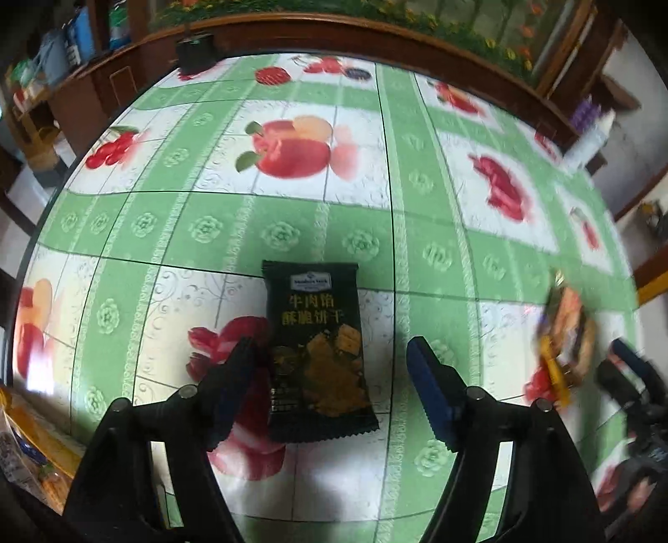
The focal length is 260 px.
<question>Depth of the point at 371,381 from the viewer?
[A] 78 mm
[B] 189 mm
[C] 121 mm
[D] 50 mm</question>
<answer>C</answer>
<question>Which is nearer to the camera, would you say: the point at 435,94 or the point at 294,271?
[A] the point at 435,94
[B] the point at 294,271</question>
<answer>B</answer>
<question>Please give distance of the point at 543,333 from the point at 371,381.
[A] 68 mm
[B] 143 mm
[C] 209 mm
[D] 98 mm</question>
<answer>B</answer>
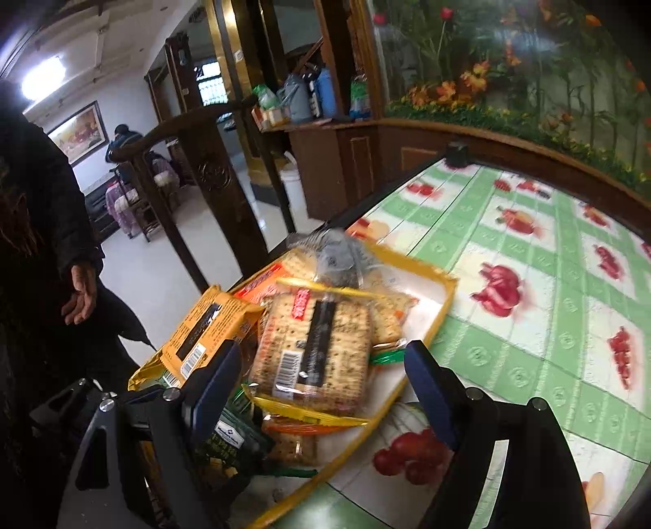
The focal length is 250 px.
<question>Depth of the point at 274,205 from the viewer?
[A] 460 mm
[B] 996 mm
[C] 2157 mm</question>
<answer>C</answer>
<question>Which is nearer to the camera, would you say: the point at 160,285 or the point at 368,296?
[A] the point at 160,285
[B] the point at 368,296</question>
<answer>B</answer>
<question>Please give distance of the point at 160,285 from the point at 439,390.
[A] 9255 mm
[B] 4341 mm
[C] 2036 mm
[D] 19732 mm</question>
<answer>C</answer>
